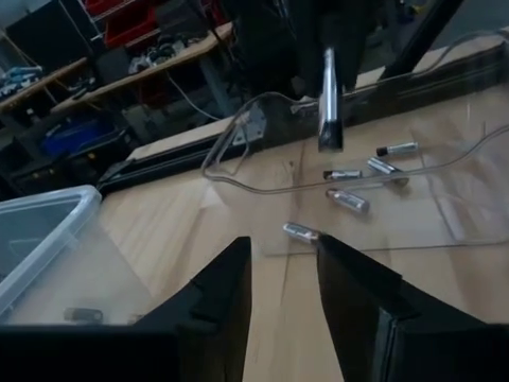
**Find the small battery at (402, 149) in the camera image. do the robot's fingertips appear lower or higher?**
lower

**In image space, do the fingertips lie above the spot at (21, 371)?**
yes

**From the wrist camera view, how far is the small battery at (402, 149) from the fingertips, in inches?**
12.9 inches

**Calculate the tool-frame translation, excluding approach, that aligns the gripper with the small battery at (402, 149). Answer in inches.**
6.4 inches right; 1.1 inches down

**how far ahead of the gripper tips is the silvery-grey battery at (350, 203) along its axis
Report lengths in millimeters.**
236 millimeters

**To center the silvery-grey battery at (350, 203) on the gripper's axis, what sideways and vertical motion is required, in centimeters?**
9.5 centimeters right; 7.6 centimeters down

